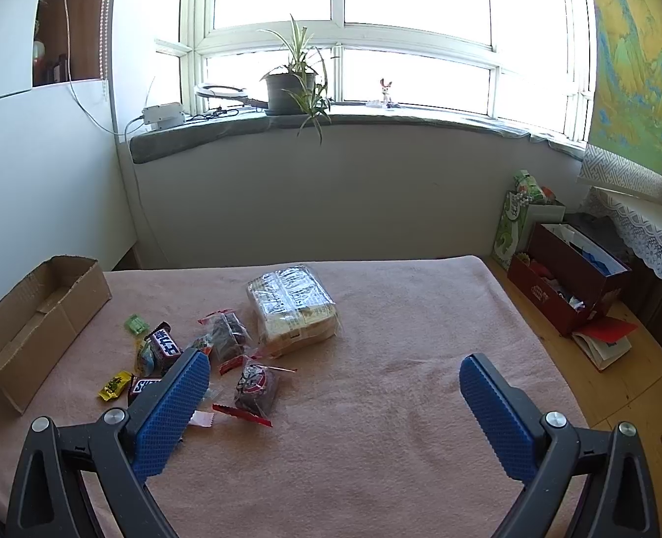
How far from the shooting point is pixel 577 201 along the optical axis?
84.8 cm

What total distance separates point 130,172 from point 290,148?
0.484 m

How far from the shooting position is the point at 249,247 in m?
0.852

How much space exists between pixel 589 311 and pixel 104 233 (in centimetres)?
131.8

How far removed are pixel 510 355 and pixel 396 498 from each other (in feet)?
0.646

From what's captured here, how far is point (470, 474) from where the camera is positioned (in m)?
0.183

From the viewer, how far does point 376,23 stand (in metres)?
1.143

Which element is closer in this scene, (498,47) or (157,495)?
(157,495)

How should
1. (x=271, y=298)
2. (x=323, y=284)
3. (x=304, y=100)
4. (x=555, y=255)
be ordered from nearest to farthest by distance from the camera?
(x=271, y=298), (x=323, y=284), (x=304, y=100), (x=555, y=255)

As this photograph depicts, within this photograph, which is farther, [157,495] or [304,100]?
[304,100]

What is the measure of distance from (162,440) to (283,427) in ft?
0.618

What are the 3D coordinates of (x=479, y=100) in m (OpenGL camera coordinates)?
(0.834, 0.949, -1.364)

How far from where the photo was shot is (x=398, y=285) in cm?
40.4

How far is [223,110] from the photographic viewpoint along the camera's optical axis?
110.7 cm

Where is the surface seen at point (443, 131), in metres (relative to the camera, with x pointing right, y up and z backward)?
(0.312, 0.379, -0.736)

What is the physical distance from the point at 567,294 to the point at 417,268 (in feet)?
1.855

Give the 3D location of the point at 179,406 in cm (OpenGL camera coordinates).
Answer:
(-4.8, -4.4, -8.0)

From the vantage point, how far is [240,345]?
29.9cm

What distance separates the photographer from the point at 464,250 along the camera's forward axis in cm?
94.3

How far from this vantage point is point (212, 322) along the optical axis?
31.5 centimetres

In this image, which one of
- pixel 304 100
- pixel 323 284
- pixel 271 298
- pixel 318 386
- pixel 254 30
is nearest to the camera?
pixel 318 386

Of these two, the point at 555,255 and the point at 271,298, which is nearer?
the point at 271,298

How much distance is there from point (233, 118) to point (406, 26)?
1162 mm
